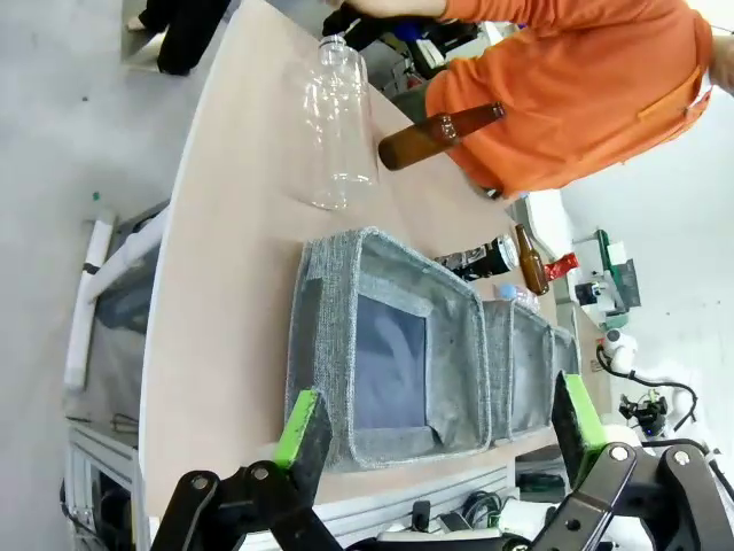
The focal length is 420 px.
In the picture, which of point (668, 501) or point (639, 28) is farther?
point (639, 28)

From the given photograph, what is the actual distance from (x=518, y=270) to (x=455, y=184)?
338 mm

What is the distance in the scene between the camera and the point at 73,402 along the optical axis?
86.1 cm

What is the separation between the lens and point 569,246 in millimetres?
1726

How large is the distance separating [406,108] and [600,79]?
0.410 m

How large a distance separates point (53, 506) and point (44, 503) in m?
0.027

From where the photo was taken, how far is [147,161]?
117.0 centimetres

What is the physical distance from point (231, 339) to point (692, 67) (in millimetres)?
862

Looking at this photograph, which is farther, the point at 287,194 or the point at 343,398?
the point at 287,194

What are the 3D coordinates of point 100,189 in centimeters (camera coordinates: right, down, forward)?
(-78.5, -27.0, 103.1)

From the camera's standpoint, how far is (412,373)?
0.547 metres

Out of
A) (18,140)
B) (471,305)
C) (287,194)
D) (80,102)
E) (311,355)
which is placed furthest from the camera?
(80,102)

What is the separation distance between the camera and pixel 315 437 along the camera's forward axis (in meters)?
0.122

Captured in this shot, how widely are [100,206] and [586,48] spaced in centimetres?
126.6

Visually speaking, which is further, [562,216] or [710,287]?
[710,287]

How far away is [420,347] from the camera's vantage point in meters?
0.573

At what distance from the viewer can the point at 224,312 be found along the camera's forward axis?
0.357 metres

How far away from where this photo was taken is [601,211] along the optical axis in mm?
2654

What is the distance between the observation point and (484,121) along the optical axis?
54.1 cm

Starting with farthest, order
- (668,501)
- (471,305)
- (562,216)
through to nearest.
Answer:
(562,216) > (471,305) > (668,501)

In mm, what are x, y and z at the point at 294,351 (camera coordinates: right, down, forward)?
(-71, 68, 396)

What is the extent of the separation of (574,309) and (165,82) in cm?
206.1

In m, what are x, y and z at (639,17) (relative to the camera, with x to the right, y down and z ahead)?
(0.479, -0.464, 0.510)
